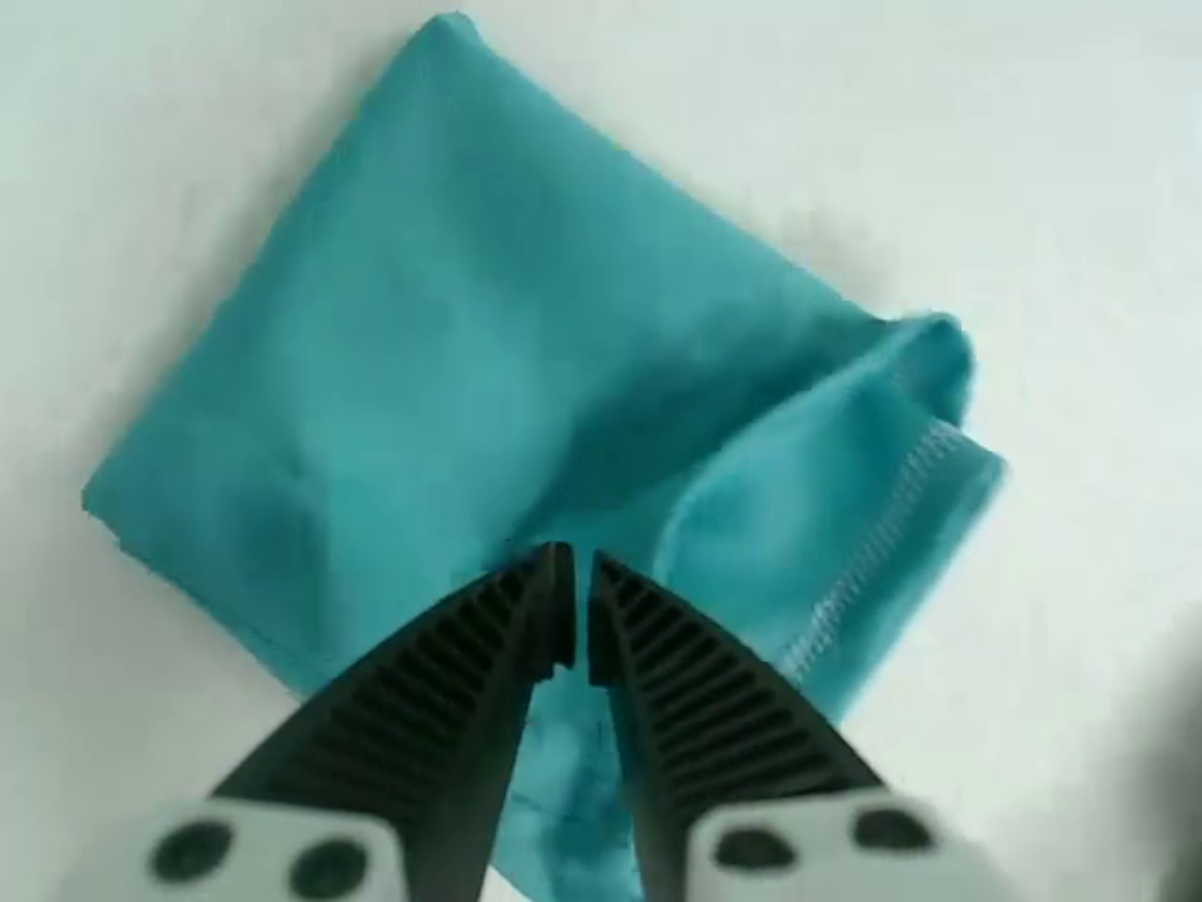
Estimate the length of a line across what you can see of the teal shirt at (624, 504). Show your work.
Real span ≈ 17.9 cm
Edge pixels: (257, 254), (871, 673)
Apparent span = √((871 - 257)² + (673 - 254)²) = 743 px
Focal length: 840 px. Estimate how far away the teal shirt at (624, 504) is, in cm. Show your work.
Depth = focal length · real span / apparent span = 840 · 17.9 / 743 = 20.2 cm
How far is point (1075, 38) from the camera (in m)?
0.234
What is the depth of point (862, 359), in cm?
19.5
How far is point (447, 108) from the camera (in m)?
0.209
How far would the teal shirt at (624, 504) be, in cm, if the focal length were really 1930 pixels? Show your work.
Depth = focal length · real span / apparent span = 1930 · 17.9 / 743 = 46.5 cm
